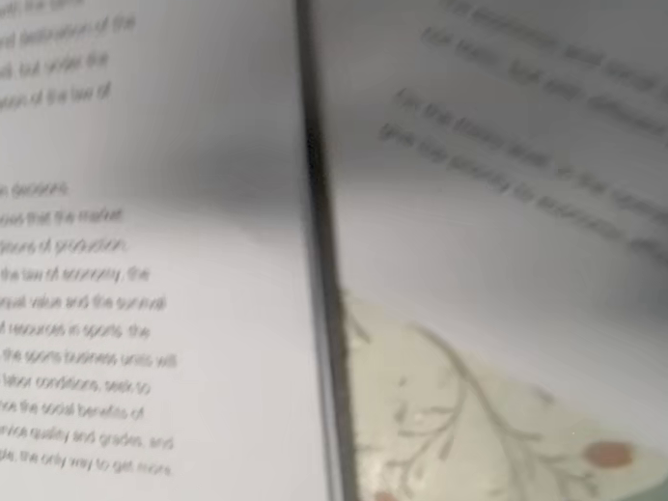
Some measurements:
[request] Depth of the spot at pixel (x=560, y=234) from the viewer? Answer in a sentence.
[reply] The picture puts the spot at pixel (x=560, y=234) at a depth of 13.4 centimeters.
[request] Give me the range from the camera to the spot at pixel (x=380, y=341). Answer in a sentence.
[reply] In camera coordinates, the spot at pixel (x=380, y=341) has a depth of 14.4 centimeters.
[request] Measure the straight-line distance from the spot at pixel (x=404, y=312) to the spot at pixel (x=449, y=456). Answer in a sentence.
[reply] A string stretched from the spot at pixel (x=404, y=312) to the spot at pixel (x=449, y=456) would measure 3.0 centimeters.
